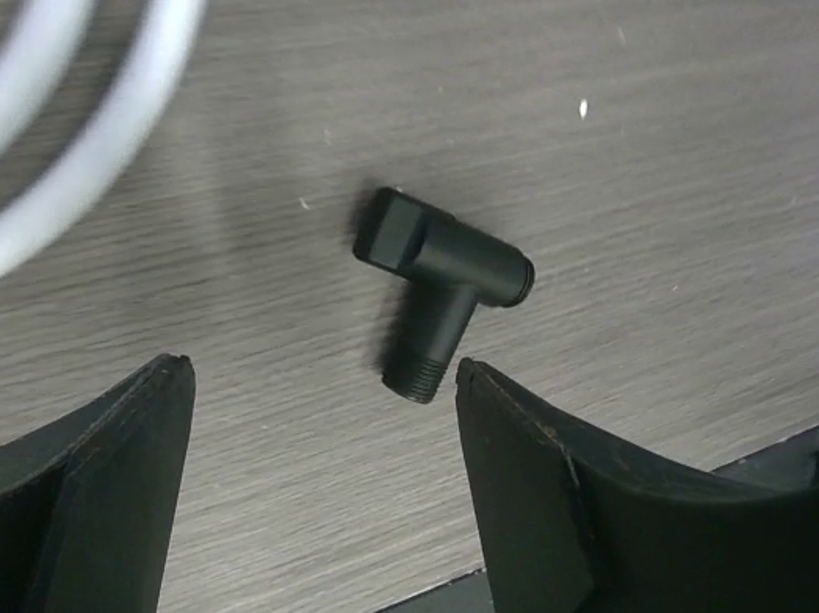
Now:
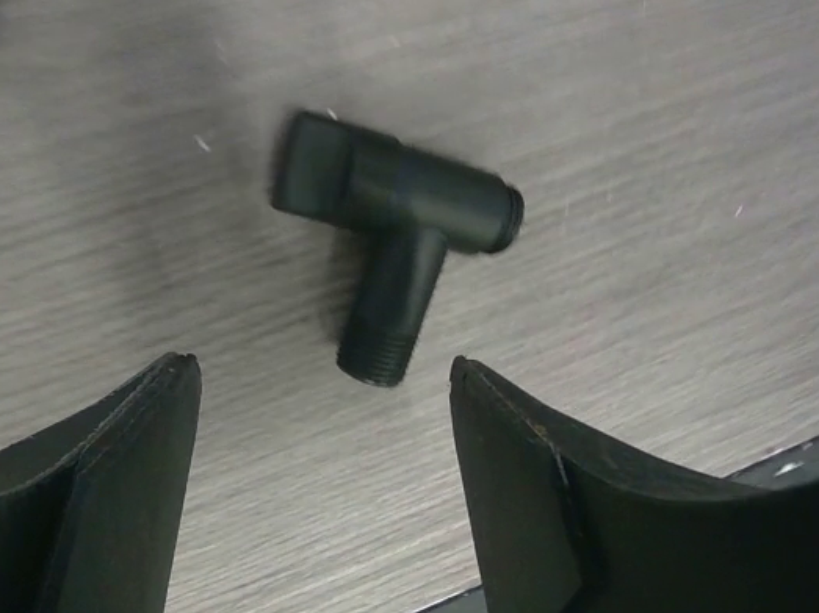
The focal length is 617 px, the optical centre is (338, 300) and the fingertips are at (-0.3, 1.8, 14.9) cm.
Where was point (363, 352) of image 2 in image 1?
[406, 374]
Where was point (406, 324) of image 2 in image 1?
[441, 355]
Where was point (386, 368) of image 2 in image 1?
[423, 388]
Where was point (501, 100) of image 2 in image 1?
[519, 191]
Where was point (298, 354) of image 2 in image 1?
[350, 373]
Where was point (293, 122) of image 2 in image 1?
[377, 194]
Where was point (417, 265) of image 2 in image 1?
[454, 310]
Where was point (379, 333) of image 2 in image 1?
[421, 360]
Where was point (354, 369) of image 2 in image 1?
[398, 387]
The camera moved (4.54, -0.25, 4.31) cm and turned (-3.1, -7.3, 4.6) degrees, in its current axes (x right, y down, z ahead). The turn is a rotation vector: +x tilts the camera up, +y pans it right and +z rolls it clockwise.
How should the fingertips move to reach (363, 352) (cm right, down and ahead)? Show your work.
Match in image 1: (406, 374)
Lens distortion: small
With the camera's turn undone = (406, 374) rotated by (3.1, 7.3, -4.6) degrees = (491, 333)
Disparity in x = 491 - 363 = 128 px
Pixels from centre = 491 - 338 = 153 px
Depth = (focal length · move right - pixels from centre · move ahead) / disparity = (617 · 4.54 - 153 · 4.31) / 128 = (2801.18 - 659.43) / 128 = 2141.75 / 128 = 16.7 cm
Right of the camera = (x - centre x) · depth / focal length = (363 - 338) · 16.7 / 617 = 0.7 cm
Down from the camera = (y - centre y) · depth / focal length = (352 - 300) · 16.7 / 617 = 1.4 cm
From the fingertips = (right, down, depth) - fingertips = (0.7, 1.4, 16.7) - (-0.3, 1.8, 14.9) = (1.0, -0.4, 1.8) cm
If I closed now, would that point be between the fingertips? maybe
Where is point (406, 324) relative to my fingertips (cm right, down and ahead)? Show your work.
Match in image 1: (441, 355)
Lens distortion: small
With the camera's turn undone = (441, 355) rotated by (3.1, 7.3, -4.6) degrees = (526, 311)
Disparity in x = 526 - 406 = 120 px
Pixels from centre = 526 - 338 = 188 px
Depth = (focal length · move right - pixels from centre · move ahead) / disparity = (617 · 4.54 - 188 · 4.31) / 120 = (2801.18 - 810.28) / 120 = 1990.9 / 120 = 16.6 cm
Right of the camera = (x - centre x) · depth / focal length = (406 - 338) · 16.6 / 617 = 1.8 cm
Down from the camera = (y - centre y) · depth / focal length = (324 - 300) · 16.6 / 617 = 0.6 cm
From the fingertips = (right, down, depth) - fingertips = (1.8, 0.6, 16.6) - (-0.3, 1.8, 14.9) = (2.1, -1.2, 1.7) cm
If I closed now, would that point be between the fingertips? no
